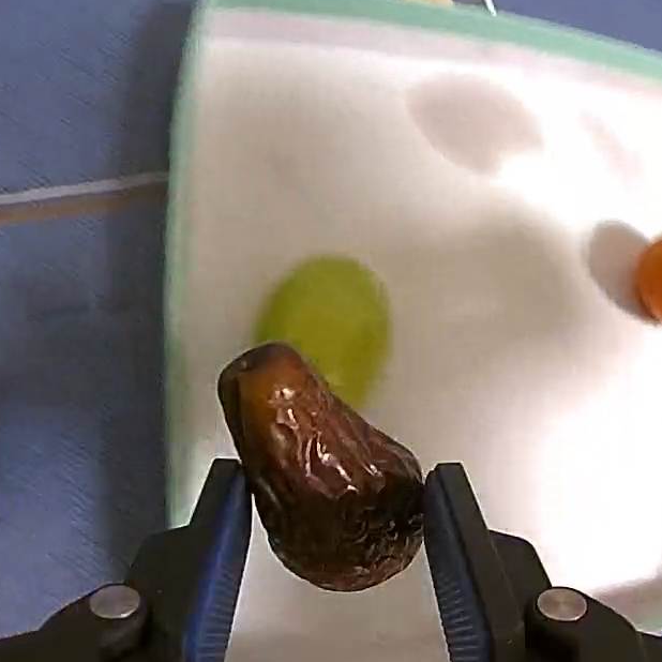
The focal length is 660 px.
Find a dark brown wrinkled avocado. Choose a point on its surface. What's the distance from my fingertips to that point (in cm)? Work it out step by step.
Where the fingertips would meet: pixel (326, 474), depth ~ 13.1 cm
Dark brown wrinkled avocado: pixel (339, 496), depth ~ 10.9 cm
Ahead = object depth - fingertip depth = 10.9 - 13.1 = -2.2 cm
Right of the fingertips ~ 0.2 cm
Down from the fingertips ~ -0.2 cm
Total distance = sqrt(ahead**2 + right**2 + down**2) = sqrt((-2.2)**2 + 0.2**2 + (-0.2)**2) = 2.2 cm
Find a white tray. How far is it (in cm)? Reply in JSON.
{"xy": [499, 167], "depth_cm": 24.5}
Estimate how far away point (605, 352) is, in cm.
22.9
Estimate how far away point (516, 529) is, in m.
0.199
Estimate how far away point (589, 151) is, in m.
0.261
